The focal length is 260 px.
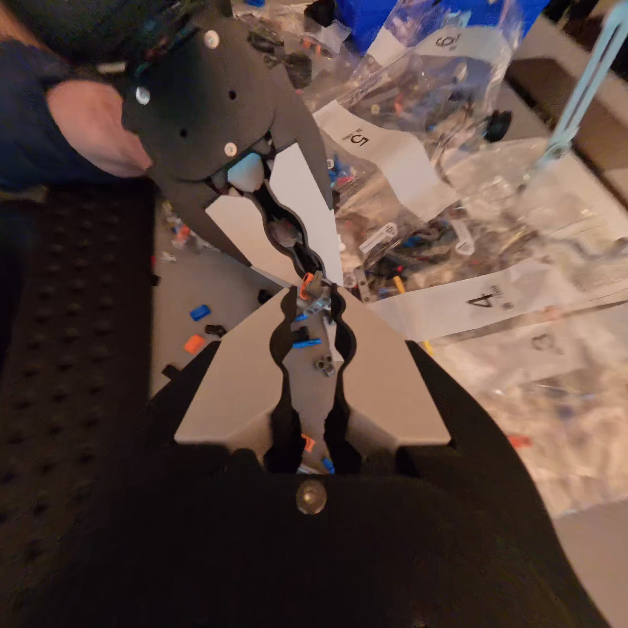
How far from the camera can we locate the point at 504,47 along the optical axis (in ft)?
1.010

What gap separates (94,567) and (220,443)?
2.6 centimetres

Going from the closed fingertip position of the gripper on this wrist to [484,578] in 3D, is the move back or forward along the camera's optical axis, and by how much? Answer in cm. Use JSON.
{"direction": "back", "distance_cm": 11.2}

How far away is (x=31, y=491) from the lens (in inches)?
6.30

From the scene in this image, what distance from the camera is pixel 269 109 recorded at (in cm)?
13.2

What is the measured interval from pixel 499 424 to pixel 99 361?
11.33 inches

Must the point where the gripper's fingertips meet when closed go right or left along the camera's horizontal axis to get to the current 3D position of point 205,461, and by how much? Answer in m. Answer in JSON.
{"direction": "left", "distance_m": 0.025}

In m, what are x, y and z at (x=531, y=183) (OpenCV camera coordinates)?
(0.235, -0.140, 0.284)

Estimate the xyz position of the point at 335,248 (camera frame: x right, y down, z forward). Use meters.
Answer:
(0.014, -0.043, 0.171)

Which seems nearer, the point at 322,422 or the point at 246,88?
the point at 246,88

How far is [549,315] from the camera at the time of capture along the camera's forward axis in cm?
19.7

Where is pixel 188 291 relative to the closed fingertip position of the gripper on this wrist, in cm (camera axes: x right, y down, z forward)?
(-11.5, -0.5, 8.8)

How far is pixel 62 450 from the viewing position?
0.552ft

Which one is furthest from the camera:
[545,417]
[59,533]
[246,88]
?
[545,417]

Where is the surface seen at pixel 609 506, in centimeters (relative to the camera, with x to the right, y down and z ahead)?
(20.1, 13.1, 17.9)

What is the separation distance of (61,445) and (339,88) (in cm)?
48.0

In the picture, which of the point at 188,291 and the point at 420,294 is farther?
the point at 188,291

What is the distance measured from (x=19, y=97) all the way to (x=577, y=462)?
442mm

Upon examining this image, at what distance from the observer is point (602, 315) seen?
0.221 metres

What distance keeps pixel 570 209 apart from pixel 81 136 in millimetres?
416

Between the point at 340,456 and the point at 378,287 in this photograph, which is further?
the point at 378,287

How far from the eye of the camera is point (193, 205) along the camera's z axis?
0.148 metres

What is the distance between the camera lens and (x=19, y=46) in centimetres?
19.2

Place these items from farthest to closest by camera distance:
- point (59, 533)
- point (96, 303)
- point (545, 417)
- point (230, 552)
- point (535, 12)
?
1. point (535, 12)
2. point (96, 303)
3. point (545, 417)
4. point (59, 533)
5. point (230, 552)

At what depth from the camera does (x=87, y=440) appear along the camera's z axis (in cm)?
17.1

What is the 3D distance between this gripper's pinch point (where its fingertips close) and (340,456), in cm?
12.3

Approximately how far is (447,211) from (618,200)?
248 mm
